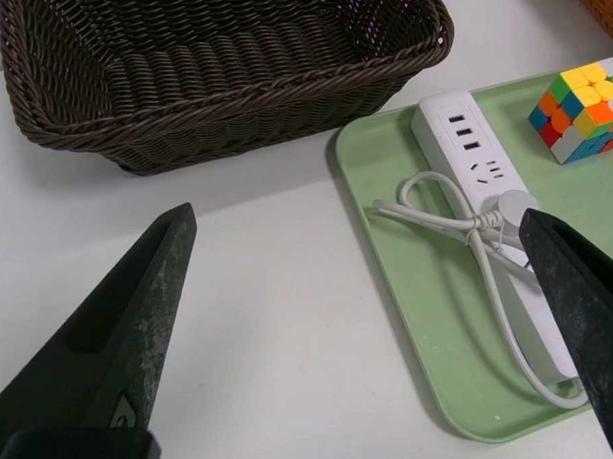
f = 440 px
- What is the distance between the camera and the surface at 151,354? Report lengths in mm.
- Around 91 millimetres.
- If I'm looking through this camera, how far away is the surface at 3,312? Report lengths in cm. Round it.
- Around 32 centimetres.
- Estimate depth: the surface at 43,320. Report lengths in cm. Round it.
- Around 32 centimetres.
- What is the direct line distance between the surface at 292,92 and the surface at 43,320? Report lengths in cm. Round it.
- Around 24 centimetres.
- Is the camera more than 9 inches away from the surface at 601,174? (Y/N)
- Y.
